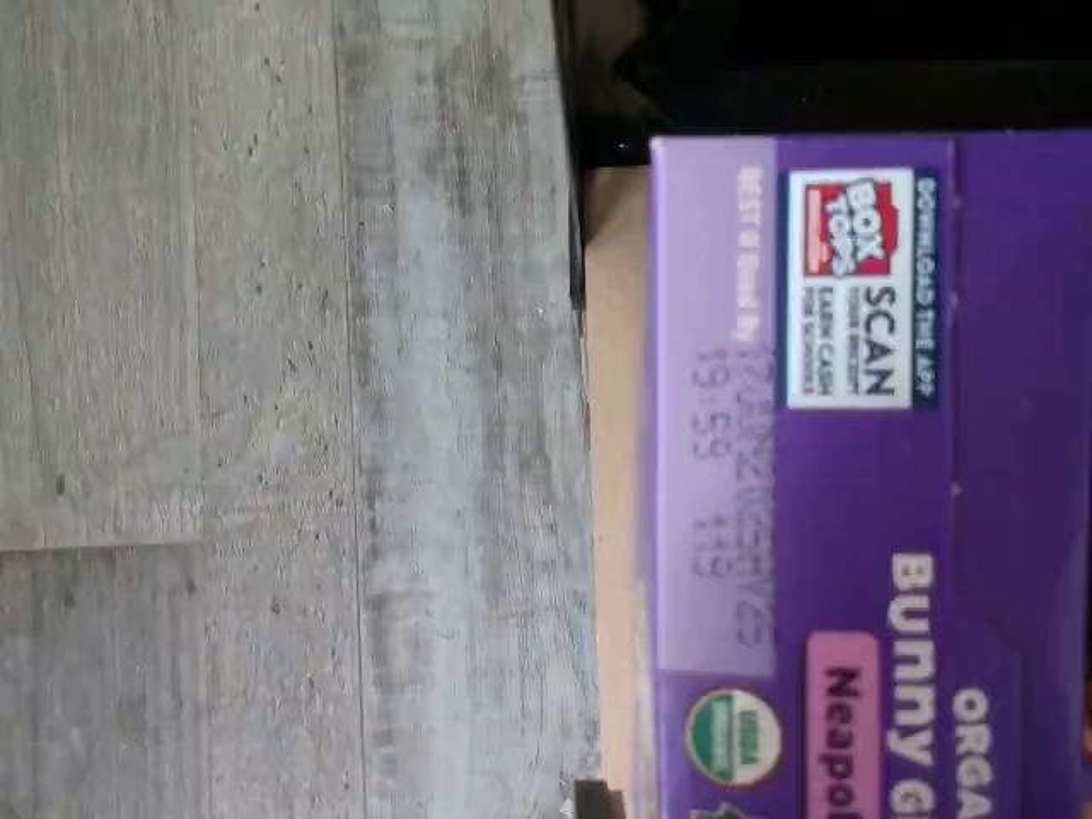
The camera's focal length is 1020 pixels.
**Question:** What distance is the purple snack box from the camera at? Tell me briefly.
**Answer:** Measured from the camera, the purple snack box is 10.5 cm away.

